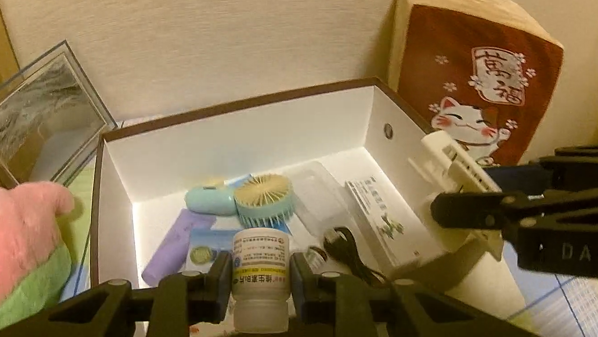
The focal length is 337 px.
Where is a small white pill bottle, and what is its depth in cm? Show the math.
Position in the image: (260, 275)
Endpoints: (261, 227), (261, 333)
Size in the image = 333 - 227 = 106 px
Actual size: about 4.7 cm
Depth = focal length * actual size / size in the image = 337 * 4.7 / 106 = 14.9 cm
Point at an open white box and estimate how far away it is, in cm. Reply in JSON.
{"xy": [226, 144], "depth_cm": 39.7}
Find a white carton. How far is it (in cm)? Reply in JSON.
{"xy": [380, 221], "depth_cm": 35.4}
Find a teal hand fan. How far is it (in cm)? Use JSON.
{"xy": [265, 203], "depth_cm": 34.4}
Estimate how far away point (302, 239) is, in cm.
37.1
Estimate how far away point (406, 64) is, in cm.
38.8
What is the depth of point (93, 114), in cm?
48.0
